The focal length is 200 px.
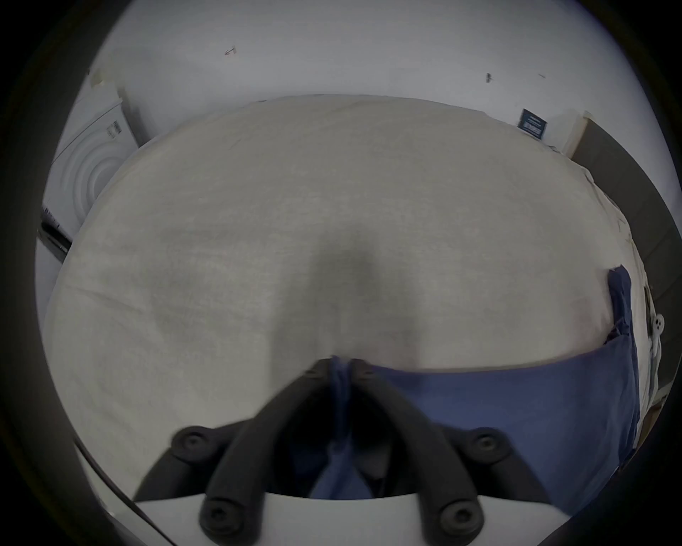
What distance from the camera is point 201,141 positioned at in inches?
12.15

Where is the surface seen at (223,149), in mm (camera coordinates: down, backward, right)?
(-212, -262, -200)

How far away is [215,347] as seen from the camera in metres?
0.114

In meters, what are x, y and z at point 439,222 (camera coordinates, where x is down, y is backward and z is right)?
(-0.046, -0.163, 0.087)

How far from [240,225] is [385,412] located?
177mm

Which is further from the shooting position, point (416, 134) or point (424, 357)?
point (416, 134)

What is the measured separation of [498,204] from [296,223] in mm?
224

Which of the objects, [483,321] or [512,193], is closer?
[483,321]

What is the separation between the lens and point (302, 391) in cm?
7.5

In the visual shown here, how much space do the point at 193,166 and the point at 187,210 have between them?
138 mm

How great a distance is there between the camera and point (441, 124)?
0.313m

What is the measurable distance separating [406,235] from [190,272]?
0.611 feet

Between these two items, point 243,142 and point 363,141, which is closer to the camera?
point 363,141

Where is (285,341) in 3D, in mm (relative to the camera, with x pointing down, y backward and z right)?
(42, -117, -35)

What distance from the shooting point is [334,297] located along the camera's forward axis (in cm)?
13.1

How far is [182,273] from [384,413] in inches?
7.23

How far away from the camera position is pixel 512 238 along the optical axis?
15.5 cm

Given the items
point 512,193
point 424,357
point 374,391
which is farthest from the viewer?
point 512,193

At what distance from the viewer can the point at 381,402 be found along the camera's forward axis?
0.219 ft

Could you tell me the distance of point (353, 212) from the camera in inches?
6.62

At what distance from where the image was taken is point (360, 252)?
0.483 ft

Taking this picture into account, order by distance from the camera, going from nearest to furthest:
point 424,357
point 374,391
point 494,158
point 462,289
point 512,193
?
point 374,391 < point 424,357 < point 462,289 < point 512,193 < point 494,158

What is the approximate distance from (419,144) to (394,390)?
0.307 metres
